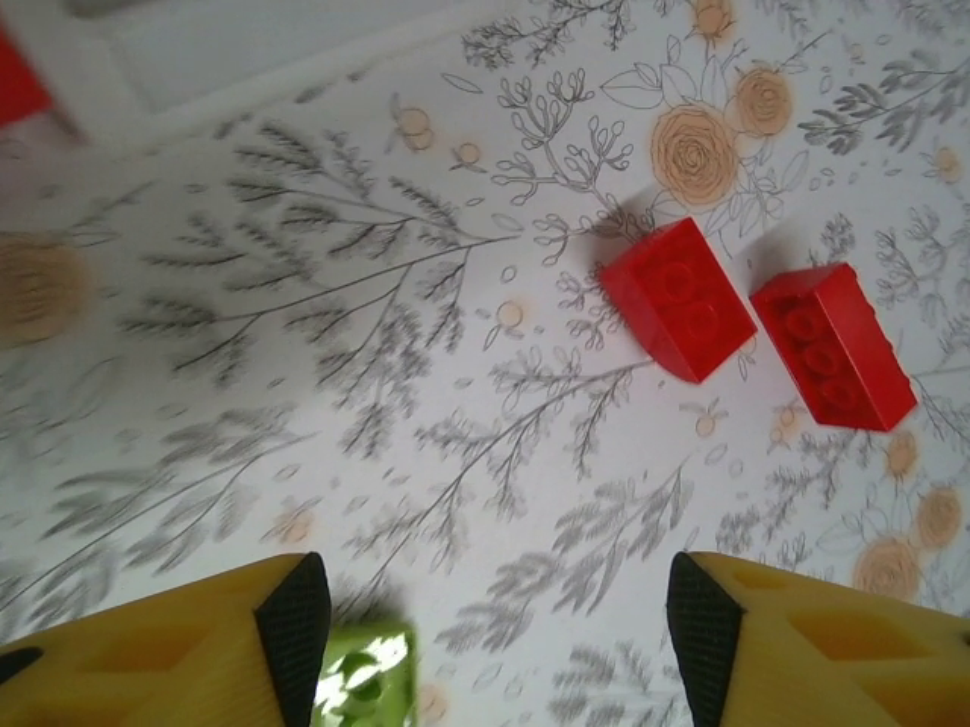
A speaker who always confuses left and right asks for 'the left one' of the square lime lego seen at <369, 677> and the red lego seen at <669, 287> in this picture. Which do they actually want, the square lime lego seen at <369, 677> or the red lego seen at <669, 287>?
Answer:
The red lego
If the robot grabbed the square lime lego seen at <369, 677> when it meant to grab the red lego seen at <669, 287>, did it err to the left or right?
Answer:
Left
